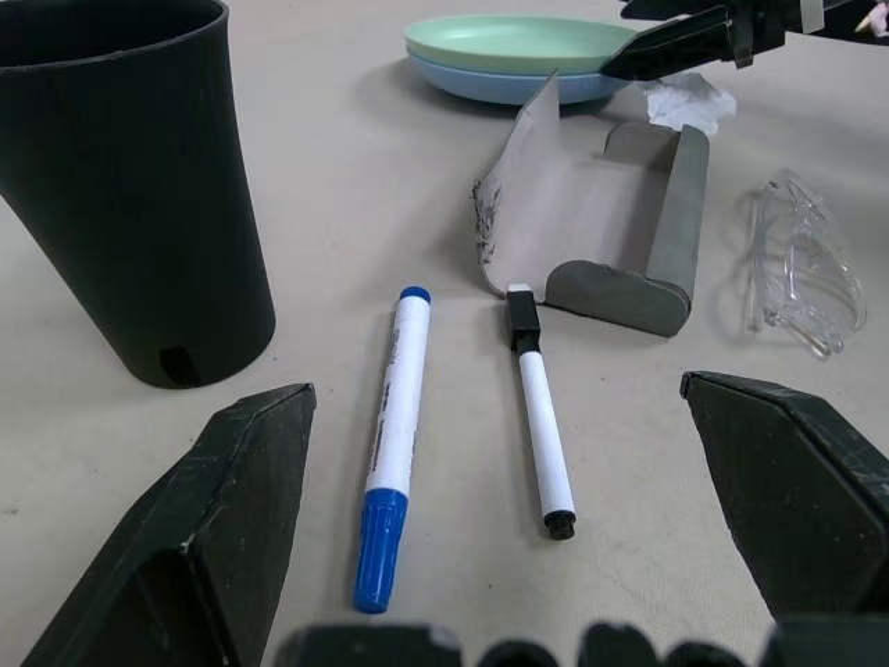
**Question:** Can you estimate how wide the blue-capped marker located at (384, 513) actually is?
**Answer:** 0.011 meters.

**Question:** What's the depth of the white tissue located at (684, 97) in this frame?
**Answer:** 0.341 meters.

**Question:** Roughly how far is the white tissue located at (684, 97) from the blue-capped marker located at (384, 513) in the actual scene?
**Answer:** 0.327 meters.

